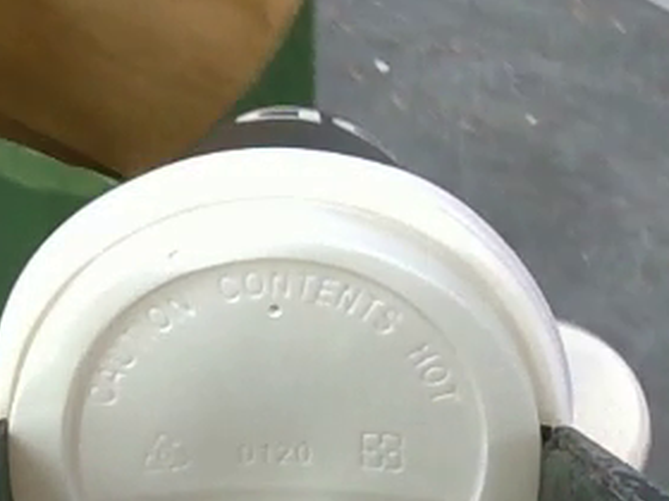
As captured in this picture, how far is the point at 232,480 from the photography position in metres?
0.145

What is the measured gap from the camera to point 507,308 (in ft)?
0.461

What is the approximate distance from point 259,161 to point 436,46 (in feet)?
1.799

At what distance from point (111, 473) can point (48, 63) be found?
0.386 meters

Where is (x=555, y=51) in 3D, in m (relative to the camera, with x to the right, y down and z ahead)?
(0.137, -0.124, 0.665)

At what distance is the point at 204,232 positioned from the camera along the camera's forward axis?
0.436 ft

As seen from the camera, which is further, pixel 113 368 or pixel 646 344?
pixel 646 344

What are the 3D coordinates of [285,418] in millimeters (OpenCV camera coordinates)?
(-7, 24, 143)

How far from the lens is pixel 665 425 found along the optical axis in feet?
1.797

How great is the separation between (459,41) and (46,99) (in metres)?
0.274

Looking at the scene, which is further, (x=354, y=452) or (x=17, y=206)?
(x=17, y=206)

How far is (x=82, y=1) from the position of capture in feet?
1.475

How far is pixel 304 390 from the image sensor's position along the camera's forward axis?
0.464 feet

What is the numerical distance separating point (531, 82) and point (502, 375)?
0.536 meters

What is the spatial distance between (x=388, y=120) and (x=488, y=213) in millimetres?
87

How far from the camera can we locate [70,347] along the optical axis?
0.447 ft

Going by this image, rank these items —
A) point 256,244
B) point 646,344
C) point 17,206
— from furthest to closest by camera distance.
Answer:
point 646,344, point 17,206, point 256,244

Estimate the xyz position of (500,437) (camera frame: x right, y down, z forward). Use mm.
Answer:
(23, 26, 143)

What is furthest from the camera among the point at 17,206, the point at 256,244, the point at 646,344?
the point at 646,344

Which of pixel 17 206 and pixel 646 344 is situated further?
pixel 646 344

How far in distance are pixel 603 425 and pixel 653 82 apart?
30.2 cm

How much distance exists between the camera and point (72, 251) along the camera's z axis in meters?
0.135

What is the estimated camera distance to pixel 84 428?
0.141 meters
